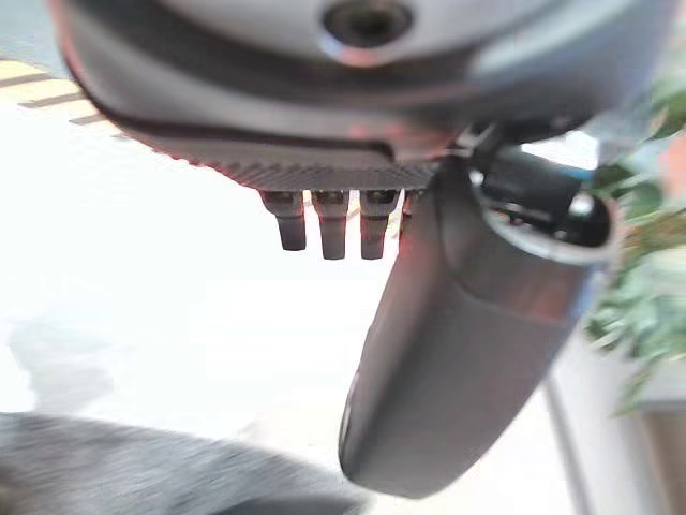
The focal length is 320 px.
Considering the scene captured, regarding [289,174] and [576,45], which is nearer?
[576,45]

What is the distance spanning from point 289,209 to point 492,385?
10.2cm

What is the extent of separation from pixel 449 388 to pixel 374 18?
61 millimetres

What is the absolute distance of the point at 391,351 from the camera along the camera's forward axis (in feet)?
0.219

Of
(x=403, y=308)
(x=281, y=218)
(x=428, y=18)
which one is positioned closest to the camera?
(x=428, y=18)

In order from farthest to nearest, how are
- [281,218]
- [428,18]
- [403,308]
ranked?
[281,218] > [403,308] > [428,18]

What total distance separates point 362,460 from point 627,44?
10.0 centimetres

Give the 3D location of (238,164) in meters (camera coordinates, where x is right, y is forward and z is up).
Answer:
(-0.024, 0.066, 0.022)

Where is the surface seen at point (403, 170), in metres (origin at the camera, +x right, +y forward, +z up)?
(0.010, 0.067, 0.022)

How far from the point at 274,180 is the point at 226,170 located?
1.1 centimetres

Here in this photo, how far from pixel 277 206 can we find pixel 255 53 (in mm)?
92

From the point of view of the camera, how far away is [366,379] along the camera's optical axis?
79mm

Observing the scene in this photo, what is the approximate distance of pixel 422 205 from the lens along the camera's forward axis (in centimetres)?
6.0

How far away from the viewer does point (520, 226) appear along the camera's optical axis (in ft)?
0.168

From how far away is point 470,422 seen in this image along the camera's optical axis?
69 millimetres

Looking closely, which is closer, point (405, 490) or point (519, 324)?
point (519, 324)

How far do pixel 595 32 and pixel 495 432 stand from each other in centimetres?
7.1

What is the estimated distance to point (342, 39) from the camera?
41 mm

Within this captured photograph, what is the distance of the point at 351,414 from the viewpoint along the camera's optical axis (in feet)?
0.294

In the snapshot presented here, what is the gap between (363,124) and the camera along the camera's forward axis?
0.050 m

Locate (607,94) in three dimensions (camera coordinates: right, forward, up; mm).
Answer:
(36, 45, 25)

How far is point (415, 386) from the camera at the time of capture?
0.065 metres

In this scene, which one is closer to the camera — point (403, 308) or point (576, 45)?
point (576, 45)
